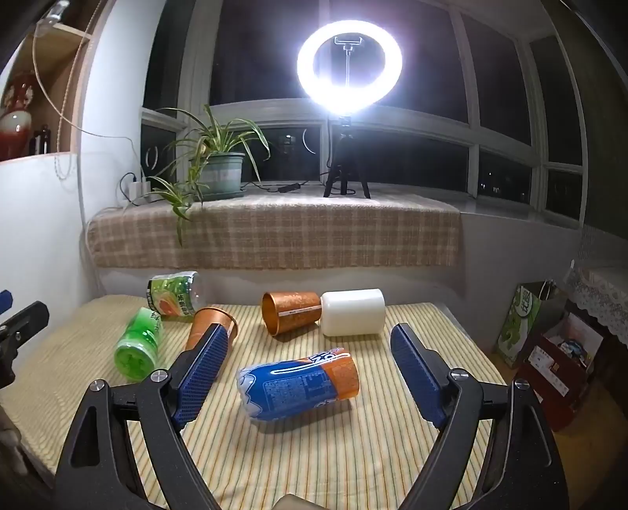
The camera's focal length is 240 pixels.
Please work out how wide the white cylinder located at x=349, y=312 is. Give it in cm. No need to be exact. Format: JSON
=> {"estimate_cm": 10}
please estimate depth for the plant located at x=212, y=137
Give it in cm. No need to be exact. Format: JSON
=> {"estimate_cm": 51}
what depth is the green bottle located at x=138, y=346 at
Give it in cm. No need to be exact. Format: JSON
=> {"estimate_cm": 23}
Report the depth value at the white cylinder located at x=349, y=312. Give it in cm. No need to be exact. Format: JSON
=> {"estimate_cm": 35}
